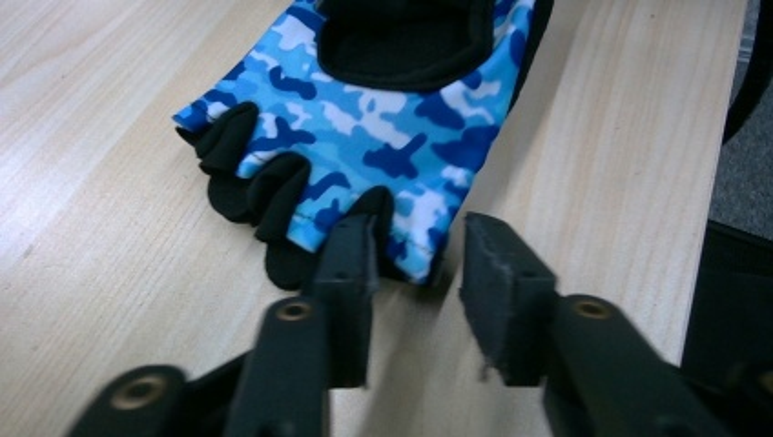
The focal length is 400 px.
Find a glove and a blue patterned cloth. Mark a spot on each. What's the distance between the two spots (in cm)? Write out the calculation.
Glove: pixel (345, 126), depth ~ 11.2 cm
Blue patterned cloth: pixel (403, 141), depth ~ 10.8 cm
Gap across the image ~ 1.7 cm
Depth gap = 11.2 - 10.8 = 0.4 cm
Straight-line distance = sqrt(gap across the image**2 + depth gap**2) = sqrt(1.7**2 + 0.4**2) = 1.7 cm
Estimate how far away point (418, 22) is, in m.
0.118
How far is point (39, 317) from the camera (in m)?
0.118
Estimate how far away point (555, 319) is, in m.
0.067
